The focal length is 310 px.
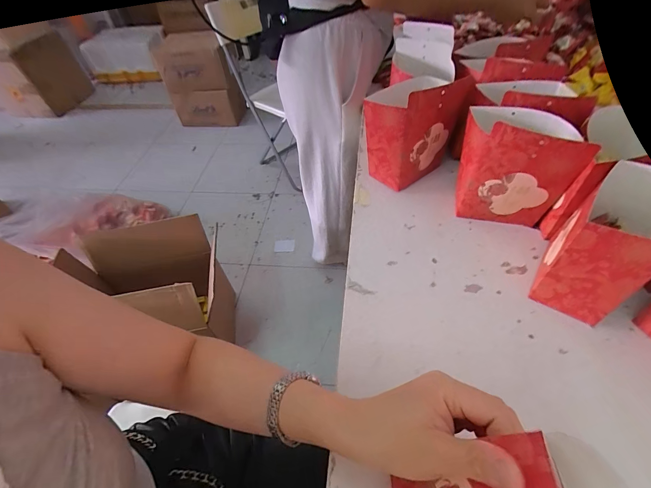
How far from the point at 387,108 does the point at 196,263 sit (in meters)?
0.856

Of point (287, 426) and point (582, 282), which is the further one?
point (582, 282)

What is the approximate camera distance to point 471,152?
0.393 m

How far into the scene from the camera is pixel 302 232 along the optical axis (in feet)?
4.639

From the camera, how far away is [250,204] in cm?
155.2

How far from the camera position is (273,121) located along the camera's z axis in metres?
1.356

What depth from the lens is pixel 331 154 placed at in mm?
786

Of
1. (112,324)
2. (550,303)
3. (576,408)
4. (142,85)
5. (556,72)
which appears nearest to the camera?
(112,324)

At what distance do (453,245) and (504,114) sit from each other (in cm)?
17.2

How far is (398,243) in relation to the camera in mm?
428

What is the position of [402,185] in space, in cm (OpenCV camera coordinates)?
(12.1, -9.2, 49.6)

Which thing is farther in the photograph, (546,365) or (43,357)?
(546,365)

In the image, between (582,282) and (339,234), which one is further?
(339,234)

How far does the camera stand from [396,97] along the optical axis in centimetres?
46.7

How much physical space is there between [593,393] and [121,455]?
1.363ft

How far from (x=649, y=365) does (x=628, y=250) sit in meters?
0.138

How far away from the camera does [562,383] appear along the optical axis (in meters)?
0.304

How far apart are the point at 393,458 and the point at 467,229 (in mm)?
321

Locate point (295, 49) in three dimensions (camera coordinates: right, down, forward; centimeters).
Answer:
(-6.5, -42.4, 68.5)

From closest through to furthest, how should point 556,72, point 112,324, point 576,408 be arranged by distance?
1. point 112,324
2. point 576,408
3. point 556,72

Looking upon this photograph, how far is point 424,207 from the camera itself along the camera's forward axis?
1.531 feet

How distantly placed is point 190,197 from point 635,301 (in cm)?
160.2

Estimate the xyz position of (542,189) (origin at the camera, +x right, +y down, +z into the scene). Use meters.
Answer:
(0.255, -0.064, 0.371)
